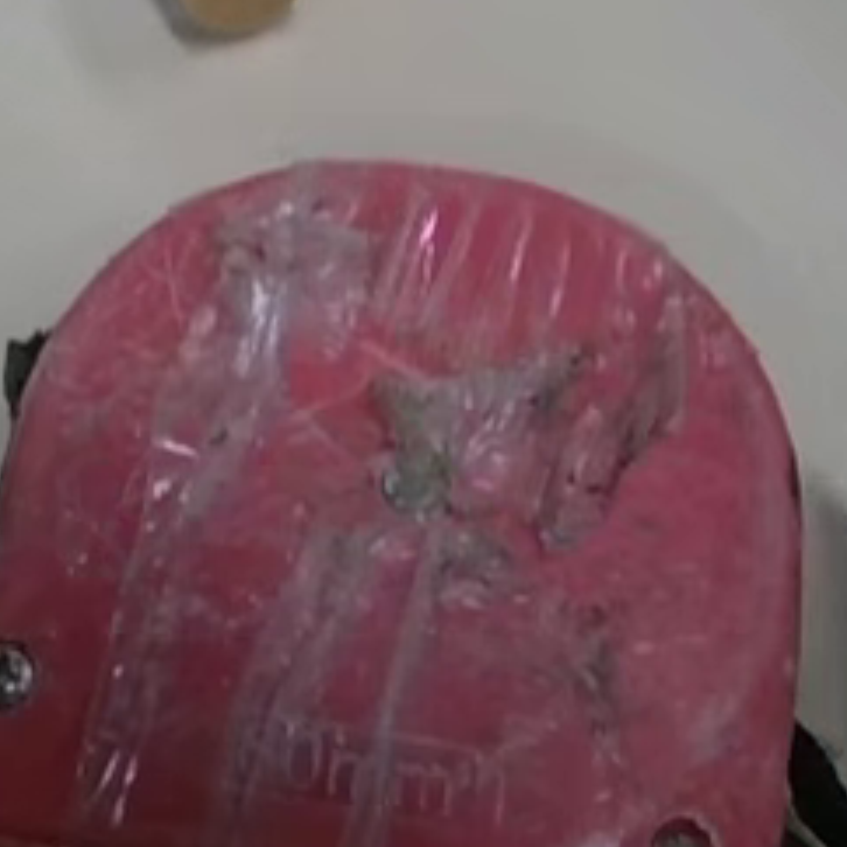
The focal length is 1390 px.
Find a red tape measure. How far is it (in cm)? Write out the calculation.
Position in the image: (376, 544)
Edges: (3, 478), (795, 624)
Apparent span = √((795 - 3)² + (624 - 478)²) = 805 px
Actual span ≈ 5.0 cm
Depth = focal length · actual span / apparent span = 1390 · 5.0 / 805 = 8.6 cm
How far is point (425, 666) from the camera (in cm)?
8.1
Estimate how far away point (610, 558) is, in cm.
8.5
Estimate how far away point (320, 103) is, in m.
0.12
